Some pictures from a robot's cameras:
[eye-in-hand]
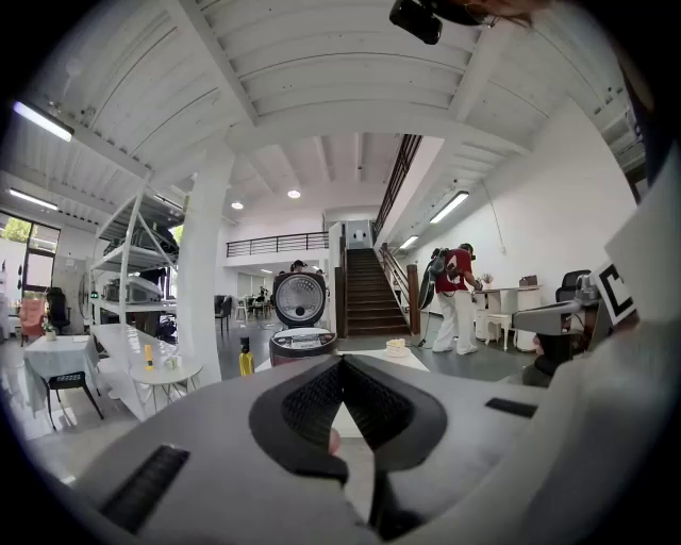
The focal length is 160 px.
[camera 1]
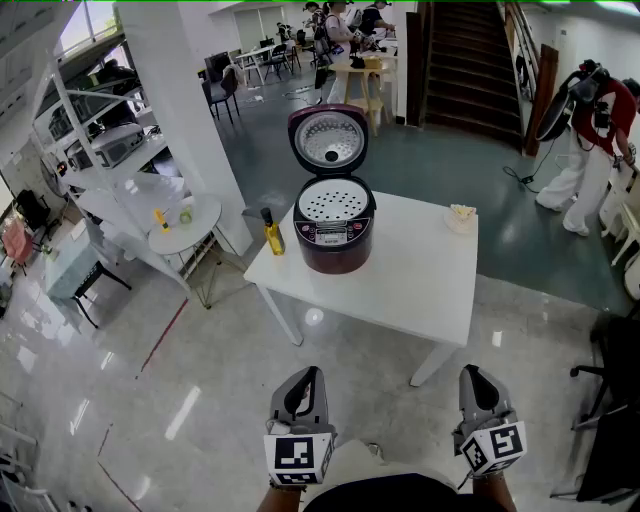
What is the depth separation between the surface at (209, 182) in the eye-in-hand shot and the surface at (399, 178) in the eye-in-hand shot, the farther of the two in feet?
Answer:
6.8 feet.
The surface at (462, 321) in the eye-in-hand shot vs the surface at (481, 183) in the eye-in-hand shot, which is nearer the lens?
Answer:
The surface at (462, 321) in the eye-in-hand shot.
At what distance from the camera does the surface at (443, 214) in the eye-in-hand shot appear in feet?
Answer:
9.2 feet.
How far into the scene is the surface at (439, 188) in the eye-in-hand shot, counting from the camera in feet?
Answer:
8.2 feet.
